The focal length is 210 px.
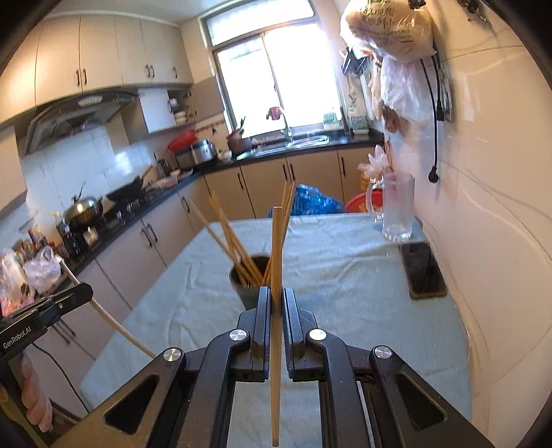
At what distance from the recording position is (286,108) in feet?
5.752

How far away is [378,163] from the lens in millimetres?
1043

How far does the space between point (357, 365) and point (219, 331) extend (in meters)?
0.348

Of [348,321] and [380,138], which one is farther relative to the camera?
[380,138]

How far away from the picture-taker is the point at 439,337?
0.227 m

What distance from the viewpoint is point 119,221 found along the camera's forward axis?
1028 millimetres

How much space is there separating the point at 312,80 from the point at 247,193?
125.9cm

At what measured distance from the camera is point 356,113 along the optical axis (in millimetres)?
1435

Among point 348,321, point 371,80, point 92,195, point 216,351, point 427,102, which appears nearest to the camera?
point 216,351

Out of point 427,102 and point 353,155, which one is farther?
point 353,155

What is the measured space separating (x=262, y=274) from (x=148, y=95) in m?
1.844

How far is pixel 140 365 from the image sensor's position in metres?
0.297

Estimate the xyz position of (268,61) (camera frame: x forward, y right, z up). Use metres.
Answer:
(1.516, -0.034, 1.695)

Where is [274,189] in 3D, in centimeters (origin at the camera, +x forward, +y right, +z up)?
(158.9, 1.7, 36.8)

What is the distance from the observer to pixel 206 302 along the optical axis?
432 mm

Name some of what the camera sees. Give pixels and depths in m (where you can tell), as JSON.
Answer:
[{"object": "clear glass mug", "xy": [397, 210]}, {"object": "dark round utensil cup", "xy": [243, 276], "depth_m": 0.342}, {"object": "paler bamboo chopstick", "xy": [276, 310]}]

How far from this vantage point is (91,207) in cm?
90.0

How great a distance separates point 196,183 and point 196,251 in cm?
114.7
